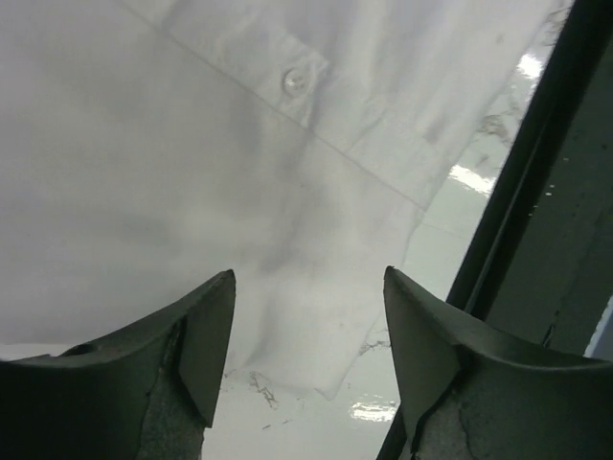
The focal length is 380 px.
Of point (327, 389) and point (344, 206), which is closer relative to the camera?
point (344, 206)

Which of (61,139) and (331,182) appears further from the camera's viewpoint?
(331,182)

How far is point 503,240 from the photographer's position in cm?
26.3

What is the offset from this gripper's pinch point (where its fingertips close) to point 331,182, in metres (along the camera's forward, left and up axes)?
(0.061, -0.013, 0.046)

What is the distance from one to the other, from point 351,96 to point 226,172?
0.079 m

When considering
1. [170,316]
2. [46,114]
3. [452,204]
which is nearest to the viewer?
[170,316]

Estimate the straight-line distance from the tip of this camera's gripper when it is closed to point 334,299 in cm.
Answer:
8.4

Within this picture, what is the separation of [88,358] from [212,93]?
0.146 metres

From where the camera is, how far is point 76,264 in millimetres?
179

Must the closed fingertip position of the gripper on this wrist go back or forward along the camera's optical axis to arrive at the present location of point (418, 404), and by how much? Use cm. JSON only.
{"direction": "back", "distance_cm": 4.8}

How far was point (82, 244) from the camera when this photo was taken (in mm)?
177

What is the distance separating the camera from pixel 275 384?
0.752ft

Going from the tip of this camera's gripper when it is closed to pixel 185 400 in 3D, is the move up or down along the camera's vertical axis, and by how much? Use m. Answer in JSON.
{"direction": "down", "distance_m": 0.022}

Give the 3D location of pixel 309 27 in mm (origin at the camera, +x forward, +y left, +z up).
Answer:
(187, 1, 102)

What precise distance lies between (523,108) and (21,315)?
306 mm

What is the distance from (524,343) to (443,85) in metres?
0.181

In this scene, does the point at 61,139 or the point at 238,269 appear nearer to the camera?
the point at 61,139

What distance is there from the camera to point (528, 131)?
0.818ft

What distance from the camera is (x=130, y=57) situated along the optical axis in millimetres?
165

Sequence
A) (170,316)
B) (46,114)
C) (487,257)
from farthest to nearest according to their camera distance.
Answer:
(487,257), (46,114), (170,316)

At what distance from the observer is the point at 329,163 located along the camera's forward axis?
0.207m

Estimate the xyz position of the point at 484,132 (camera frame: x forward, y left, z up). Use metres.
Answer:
(0.235, -0.108, 0.062)

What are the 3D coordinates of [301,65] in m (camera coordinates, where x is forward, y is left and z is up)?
(0.190, 0.005, 0.084)

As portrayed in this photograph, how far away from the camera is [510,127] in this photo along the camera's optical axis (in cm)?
24.0

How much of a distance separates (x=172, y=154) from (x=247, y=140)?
0.037 meters

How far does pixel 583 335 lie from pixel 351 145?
258 millimetres

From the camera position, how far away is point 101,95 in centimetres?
16.6
